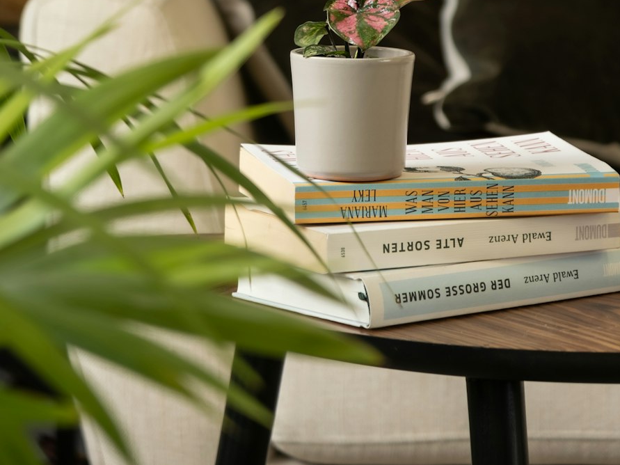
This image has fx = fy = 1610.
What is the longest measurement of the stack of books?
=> Roughly 241 mm.
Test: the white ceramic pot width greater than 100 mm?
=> no
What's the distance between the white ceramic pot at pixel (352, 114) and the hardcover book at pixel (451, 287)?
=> Roughly 121 mm.
